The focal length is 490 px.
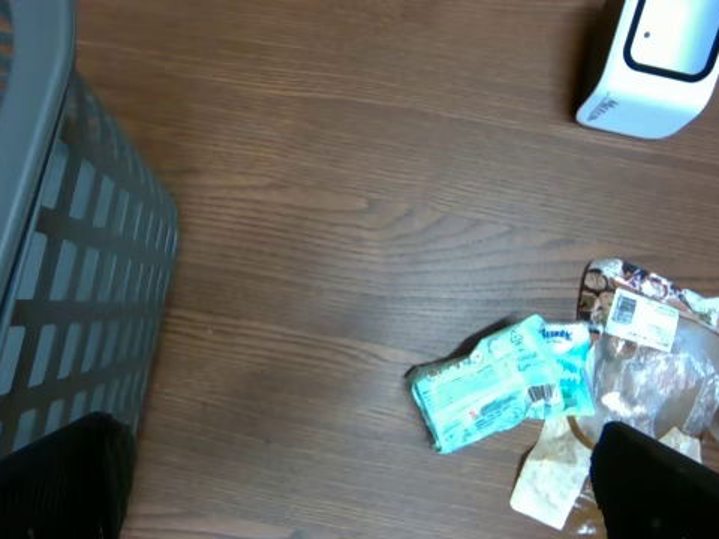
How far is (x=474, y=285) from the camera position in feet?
1.390

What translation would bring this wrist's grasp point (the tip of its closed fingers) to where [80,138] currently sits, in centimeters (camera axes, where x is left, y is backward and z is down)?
(11.3, -10.2, -8.8)

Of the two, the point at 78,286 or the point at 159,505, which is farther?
the point at 159,505

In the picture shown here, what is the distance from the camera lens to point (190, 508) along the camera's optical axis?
397 mm

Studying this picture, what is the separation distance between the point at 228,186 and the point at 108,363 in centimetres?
19.3

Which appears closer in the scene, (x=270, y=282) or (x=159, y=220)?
(x=159, y=220)

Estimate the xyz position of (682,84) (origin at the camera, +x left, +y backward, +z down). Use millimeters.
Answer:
(-253, -379, -145)

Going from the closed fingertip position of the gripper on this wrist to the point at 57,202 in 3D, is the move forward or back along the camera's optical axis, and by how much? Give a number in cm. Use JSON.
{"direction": "forward", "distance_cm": 9.4}

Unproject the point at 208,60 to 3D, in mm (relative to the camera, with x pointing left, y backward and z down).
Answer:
(135, -434, -187)

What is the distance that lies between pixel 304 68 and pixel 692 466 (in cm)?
43.2

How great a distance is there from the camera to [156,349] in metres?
0.407

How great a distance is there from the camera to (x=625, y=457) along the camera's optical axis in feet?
0.281

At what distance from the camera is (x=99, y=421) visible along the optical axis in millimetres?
88

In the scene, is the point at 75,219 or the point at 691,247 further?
the point at 691,247

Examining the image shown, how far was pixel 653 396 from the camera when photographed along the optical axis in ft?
1.271

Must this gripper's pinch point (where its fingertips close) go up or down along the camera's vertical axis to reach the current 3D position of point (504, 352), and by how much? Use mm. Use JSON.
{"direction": "down", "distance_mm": 32}

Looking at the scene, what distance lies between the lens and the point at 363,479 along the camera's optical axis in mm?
405

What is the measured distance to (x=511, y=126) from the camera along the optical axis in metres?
0.439

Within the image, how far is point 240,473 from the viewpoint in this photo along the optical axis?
1.316 ft

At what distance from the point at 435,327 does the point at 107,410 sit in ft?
0.835

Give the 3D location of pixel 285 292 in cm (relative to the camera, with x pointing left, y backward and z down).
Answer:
(6.4, -41.7, 2.0)

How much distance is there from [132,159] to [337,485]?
0.297 m

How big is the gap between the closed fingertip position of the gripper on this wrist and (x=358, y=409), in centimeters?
32.6

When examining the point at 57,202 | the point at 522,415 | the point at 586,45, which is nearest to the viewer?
the point at 57,202

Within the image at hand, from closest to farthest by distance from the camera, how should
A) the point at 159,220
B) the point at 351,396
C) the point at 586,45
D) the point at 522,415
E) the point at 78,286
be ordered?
the point at 78,286
the point at 159,220
the point at 522,415
the point at 351,396
the point at 586,45

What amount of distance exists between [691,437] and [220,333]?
387mm

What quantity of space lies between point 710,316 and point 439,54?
1.058 feet
